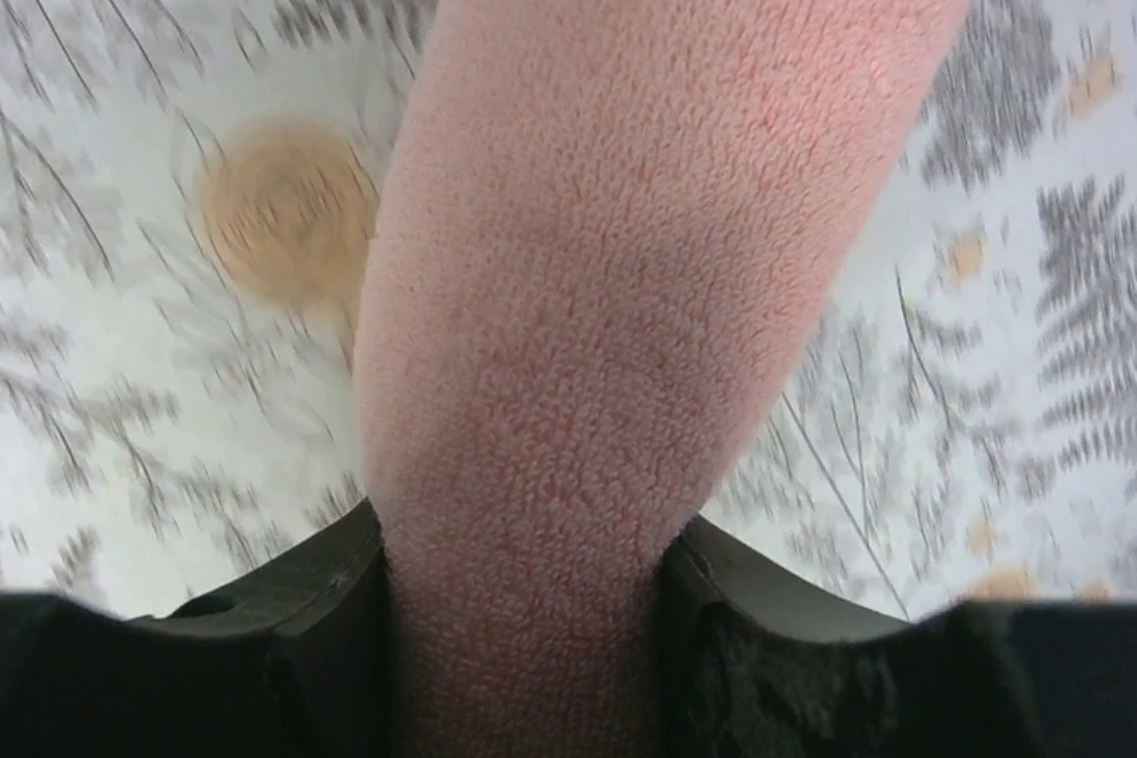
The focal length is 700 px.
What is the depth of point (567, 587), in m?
0.095
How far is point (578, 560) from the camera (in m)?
0.094
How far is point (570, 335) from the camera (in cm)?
8.9
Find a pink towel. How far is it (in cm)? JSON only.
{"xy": [649, 148], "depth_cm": 8.4}
